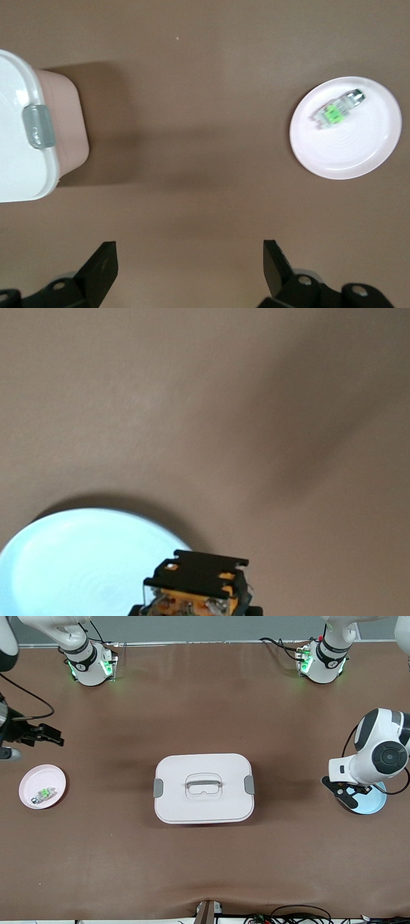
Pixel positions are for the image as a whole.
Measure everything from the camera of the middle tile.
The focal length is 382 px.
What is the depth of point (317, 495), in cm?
28.7
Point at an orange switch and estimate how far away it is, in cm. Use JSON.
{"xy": [197, 595], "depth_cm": 12.6}
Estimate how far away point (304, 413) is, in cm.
26.4
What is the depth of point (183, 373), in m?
0.255
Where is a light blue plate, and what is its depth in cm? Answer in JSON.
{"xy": [70, 582], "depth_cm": 31.5}
